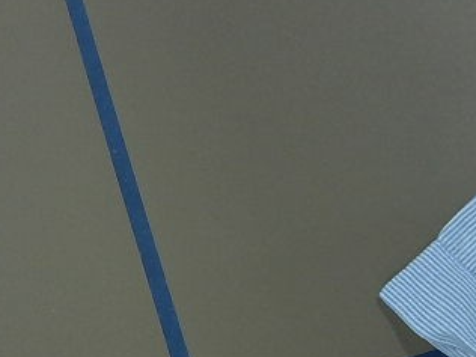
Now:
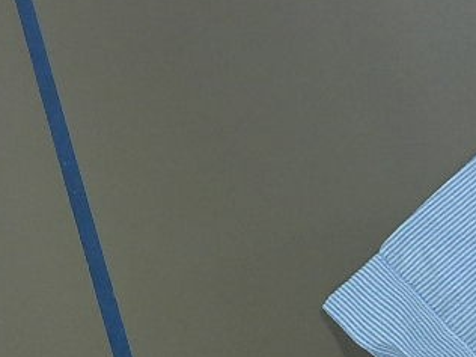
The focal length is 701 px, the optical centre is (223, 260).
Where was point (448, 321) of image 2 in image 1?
out of view
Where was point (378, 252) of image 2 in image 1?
[437, 238]
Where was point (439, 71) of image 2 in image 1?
out of view
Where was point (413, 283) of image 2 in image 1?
[473, 270]
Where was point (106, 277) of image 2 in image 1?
[158, 266]
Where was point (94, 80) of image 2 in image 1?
[142, 65]
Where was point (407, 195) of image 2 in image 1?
[466, 178]
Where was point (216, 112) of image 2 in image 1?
[267, 95]
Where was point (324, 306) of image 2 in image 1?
[381, 294]
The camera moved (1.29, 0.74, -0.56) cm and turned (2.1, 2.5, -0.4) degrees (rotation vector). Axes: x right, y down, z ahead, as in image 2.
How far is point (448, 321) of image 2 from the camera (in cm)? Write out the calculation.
Match in image 1: out of view, so can't triangulate
Estimated depth ~ 37.7 cm
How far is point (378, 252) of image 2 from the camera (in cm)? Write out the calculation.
Match in image 1: (437, 238)
Lens distortion: small
With the camera's turn undone = (437, 238) rotated by (-2.1, -2.5, 0.4) degrees = (404, 265)
Shift in x = 404 - 378 = 26 px
Pixels from centre = 404 - 223 = 181 px
Depth = (focal length * move right - pixels from centre * move ahead) / shift = (701 * 1.29 - 181 * (-0.56)) / 26 = (904.29 - (-101.36)) / 26 = 1005.65 / 26 = 38.7 cm
